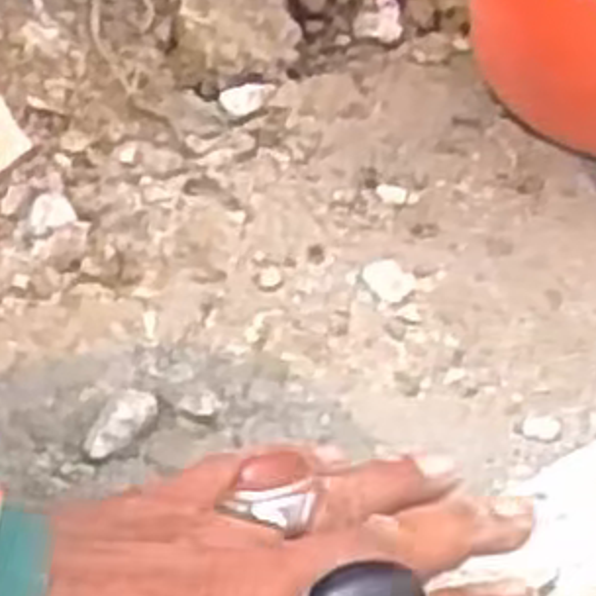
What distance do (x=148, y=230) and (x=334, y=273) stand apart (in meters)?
0.091

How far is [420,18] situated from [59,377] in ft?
0.934

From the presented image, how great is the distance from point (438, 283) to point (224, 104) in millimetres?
148

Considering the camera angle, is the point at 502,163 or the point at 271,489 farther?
the point at 502,163

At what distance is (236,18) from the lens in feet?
2.366

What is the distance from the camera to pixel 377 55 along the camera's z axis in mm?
754

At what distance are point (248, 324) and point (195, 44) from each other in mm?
164

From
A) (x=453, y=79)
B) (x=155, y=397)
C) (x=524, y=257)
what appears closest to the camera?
(x=155, y=397)

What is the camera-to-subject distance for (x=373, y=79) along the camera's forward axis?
0.742m

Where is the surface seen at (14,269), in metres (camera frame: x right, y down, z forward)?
(-0.131, -0.013, 0.665)

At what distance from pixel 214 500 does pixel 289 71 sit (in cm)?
34.1

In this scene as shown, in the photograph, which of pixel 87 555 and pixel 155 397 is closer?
pixel 87 555

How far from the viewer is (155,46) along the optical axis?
734 millimetres

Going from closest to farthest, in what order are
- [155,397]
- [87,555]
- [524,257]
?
1. [87,555]
2. [155,397]
3. [524,257]

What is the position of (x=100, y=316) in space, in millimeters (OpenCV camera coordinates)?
(-89, 8, 650)

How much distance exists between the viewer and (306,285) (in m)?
0.660

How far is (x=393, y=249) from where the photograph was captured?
0.672m

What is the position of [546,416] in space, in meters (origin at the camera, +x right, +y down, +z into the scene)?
(0.106, 0.051, 0.612)

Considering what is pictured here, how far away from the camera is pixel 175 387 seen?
61.6 cm

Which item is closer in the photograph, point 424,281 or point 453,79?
point 424,281

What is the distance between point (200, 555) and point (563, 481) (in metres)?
0.217

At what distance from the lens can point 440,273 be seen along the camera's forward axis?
0.659 m

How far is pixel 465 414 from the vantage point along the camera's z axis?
0.612m
